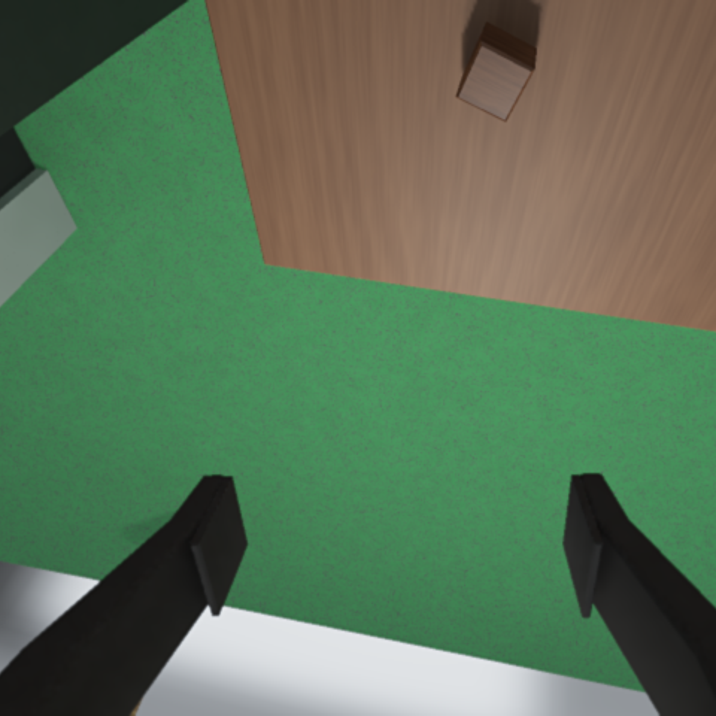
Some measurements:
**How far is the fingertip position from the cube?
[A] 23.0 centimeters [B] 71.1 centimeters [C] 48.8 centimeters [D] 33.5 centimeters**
A

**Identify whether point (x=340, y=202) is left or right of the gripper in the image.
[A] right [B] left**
B

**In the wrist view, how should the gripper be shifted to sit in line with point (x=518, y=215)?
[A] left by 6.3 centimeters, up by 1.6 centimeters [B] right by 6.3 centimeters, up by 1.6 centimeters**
B

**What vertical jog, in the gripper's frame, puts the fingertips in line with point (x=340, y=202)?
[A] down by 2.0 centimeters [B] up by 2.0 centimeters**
B

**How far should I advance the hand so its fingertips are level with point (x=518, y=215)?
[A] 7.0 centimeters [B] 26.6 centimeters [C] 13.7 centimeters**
B

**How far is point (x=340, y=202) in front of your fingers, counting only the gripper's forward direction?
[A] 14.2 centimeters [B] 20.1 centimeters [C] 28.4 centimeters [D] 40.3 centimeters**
C

